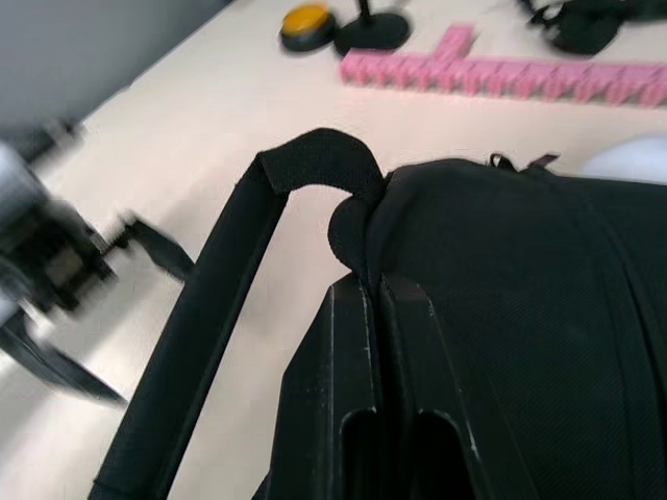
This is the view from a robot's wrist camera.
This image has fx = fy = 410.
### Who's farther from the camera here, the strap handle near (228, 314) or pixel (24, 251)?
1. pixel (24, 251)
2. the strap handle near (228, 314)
1

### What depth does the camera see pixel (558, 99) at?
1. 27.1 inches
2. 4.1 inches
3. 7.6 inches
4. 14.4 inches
4

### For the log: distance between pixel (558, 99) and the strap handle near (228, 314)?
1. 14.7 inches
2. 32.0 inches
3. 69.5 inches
1

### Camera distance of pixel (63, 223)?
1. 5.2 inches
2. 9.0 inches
2

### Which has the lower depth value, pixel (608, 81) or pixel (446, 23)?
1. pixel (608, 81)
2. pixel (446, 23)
1

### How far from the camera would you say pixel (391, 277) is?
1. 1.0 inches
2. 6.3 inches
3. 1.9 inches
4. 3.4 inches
4

